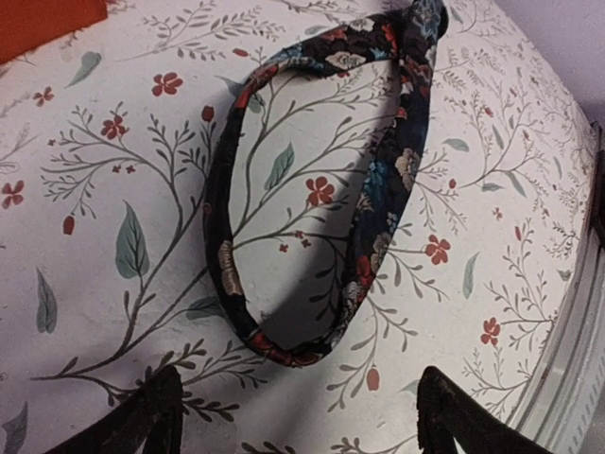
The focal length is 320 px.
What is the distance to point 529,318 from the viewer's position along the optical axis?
17.7cm

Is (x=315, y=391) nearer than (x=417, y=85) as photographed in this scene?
Yes

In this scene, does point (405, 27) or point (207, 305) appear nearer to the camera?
point (207, 305)

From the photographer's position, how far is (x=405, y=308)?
0.148 m

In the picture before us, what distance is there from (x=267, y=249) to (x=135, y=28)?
15.1 centimetres

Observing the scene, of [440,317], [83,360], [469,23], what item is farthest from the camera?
[469,23]

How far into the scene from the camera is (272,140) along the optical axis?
153 mm

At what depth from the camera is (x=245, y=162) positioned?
0.476 ft

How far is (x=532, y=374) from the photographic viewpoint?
0.538 feet

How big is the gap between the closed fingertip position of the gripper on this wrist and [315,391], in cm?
3.5

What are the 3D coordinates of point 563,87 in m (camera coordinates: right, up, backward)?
(0.419, 0.214, -0.361)

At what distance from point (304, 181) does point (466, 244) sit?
0.104 metres

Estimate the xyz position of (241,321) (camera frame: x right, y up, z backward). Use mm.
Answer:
(-19, -33, -104)

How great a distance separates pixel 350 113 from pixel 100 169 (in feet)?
0.437

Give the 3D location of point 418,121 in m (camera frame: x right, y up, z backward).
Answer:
(0.070, 0.059, -0.174)

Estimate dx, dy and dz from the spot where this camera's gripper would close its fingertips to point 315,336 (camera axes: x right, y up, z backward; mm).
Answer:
(6, 4, -37)

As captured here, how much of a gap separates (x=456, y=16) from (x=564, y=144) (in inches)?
7.67

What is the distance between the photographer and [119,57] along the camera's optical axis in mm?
141

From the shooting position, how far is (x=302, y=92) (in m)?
0.169

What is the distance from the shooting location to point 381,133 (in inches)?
7.00

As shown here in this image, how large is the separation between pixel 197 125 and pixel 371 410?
0.155 meters

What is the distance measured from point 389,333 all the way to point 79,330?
13.5 centimetres

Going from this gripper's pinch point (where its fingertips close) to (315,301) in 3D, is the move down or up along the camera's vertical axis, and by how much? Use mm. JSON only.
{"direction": "up", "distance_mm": 18}

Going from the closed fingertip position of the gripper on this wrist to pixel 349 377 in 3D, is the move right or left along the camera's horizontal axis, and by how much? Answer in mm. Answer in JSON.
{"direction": "right", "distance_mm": 21}

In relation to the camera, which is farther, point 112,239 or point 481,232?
point 481,232

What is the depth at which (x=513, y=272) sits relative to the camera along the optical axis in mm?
182

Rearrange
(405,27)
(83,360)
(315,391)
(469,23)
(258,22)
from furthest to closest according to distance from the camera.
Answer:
(469,23) > (405,27) > (258,22) > (315,391) > (83,360)
